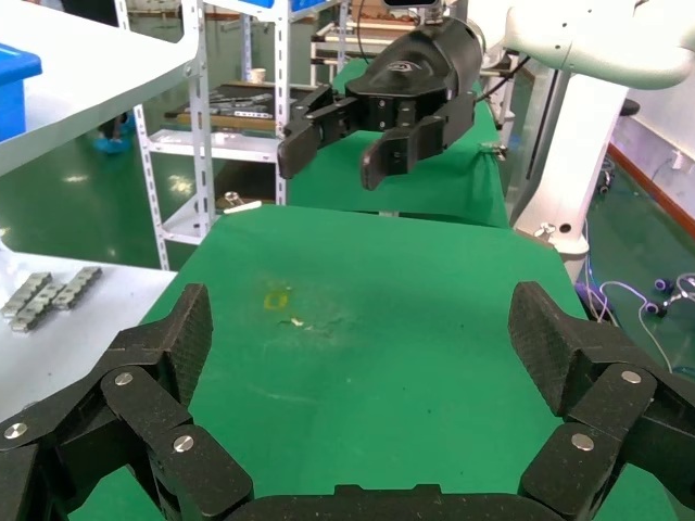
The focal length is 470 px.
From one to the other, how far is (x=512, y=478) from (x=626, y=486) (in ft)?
0.343

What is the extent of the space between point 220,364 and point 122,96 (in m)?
0.323

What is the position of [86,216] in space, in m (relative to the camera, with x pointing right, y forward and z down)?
(-1.385, 2.436, -0.234)

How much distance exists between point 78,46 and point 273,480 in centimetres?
62.4

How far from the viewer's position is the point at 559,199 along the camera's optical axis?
1875 millimetres

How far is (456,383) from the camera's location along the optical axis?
0.561 meters

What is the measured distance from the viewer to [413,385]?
0.551 meters

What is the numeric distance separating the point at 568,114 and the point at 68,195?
8.304 feet

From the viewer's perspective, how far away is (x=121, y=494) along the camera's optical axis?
406 millimetres

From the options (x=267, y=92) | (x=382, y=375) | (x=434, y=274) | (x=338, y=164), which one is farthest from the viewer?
(x=267, y=92)

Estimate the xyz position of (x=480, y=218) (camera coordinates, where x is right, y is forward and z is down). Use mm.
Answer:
(384, 1389, -121)

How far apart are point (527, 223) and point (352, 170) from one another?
0.910m

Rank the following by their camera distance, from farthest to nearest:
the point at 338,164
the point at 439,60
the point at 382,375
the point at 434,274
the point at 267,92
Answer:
the point at 267,92 > the point at 338,164 > the point at 434,274 > the point at 382,375 > the point at 439,60

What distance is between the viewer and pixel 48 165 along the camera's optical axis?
291.1cm

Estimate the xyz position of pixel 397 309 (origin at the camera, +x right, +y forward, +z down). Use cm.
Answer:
(7.0, 66.4, 6.9)

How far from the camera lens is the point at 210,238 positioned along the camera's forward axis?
78.8 centimetres

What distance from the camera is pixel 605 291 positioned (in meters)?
2.316

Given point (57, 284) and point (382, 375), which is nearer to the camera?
point (382, 375)

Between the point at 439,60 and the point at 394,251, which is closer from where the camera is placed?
the point at 439,60

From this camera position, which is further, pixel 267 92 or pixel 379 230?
pixel 267 92

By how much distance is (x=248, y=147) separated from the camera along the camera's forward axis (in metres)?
1.547

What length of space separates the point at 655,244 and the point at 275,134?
2297mm

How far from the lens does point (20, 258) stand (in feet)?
2.983
